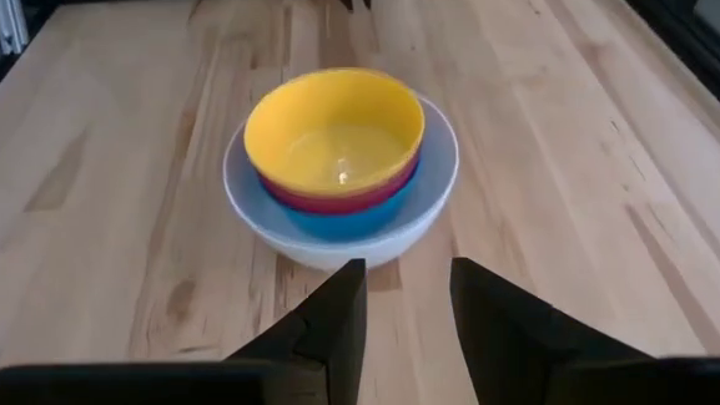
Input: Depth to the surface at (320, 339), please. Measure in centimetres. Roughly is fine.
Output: Around 6 cm
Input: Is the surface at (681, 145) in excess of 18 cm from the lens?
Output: Yes
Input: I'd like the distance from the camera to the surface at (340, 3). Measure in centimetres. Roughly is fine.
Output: Around 52 cm
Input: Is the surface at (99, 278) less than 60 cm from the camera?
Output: Yes
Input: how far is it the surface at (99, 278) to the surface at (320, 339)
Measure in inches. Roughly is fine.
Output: Around 12 in
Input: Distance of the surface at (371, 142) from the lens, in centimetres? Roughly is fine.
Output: Around 31 cm
